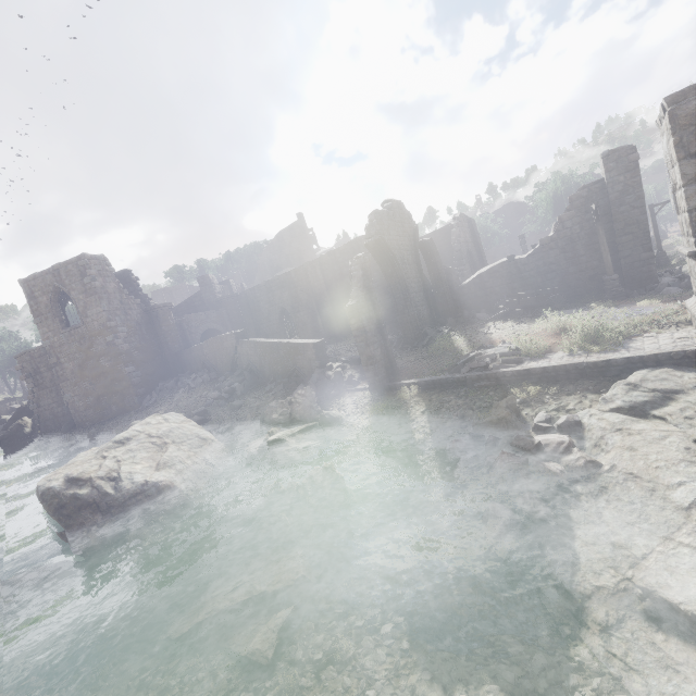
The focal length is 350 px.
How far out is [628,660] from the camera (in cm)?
450

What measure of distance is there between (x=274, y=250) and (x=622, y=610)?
6710 cm

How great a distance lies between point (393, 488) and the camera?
9.47 metres

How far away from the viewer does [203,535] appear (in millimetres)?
10883

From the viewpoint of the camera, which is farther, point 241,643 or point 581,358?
point 581,358

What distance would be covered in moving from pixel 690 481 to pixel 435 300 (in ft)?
61.6

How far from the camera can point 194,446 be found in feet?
46.1

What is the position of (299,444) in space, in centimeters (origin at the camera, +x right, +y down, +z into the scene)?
(-173, 345, 1247)

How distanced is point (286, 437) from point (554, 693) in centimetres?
966

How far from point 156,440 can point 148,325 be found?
57.6 ft

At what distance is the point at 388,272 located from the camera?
17.2 m

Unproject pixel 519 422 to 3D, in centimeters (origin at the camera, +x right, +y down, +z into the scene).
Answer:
(453, 197, 921)

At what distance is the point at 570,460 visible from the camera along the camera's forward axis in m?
7.29

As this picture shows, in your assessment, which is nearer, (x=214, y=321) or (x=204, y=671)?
(x=204, y=671)

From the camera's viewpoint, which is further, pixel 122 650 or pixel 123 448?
pixel 123 448

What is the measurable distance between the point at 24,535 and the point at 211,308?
900 inches

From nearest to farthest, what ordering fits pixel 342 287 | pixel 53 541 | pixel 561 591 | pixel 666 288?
pixel 561 591 → pixel 53 541 → pixel 666 288 → pixel 342 287

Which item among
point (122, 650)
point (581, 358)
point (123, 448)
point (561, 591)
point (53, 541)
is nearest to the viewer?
point (561, 591)

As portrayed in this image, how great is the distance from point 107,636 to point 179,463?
198 inches

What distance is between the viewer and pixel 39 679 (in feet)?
24.4

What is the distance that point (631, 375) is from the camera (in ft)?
28.5

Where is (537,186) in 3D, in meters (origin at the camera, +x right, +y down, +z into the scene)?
(25.02, -21.29, 45.88)

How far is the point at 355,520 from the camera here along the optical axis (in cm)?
909
